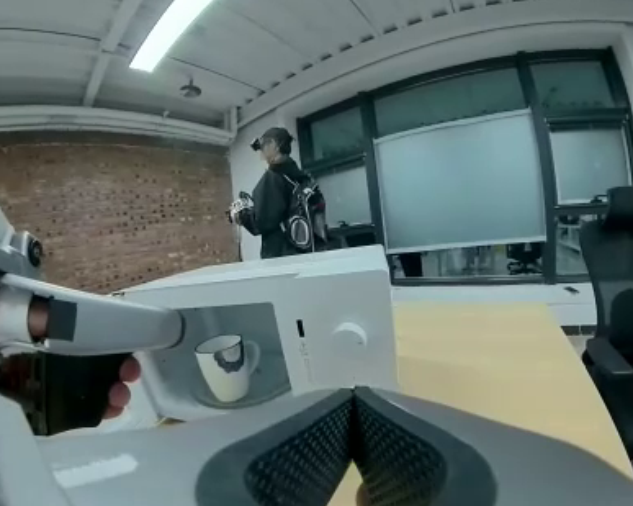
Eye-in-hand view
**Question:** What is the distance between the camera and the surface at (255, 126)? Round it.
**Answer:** Roughly 124 inches from the viewpoint.

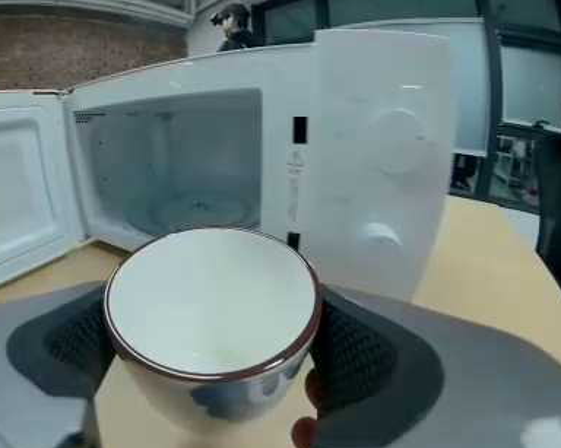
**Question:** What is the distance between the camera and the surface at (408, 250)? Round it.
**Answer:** Roughly 6 inches from the viewpoint.

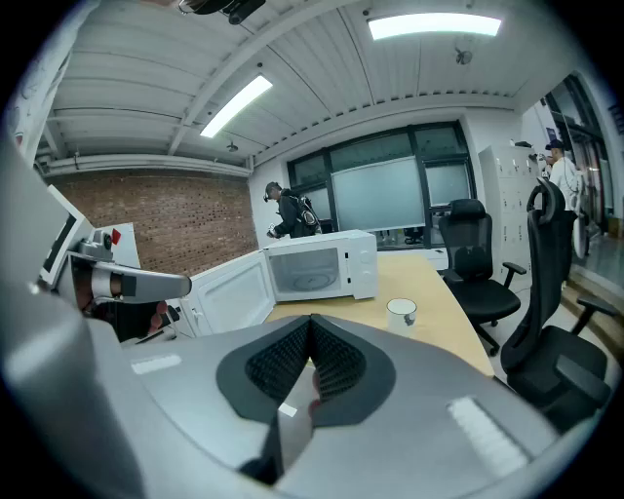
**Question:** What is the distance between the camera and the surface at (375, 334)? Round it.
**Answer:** Roughly 3 inches from the viewpoint.

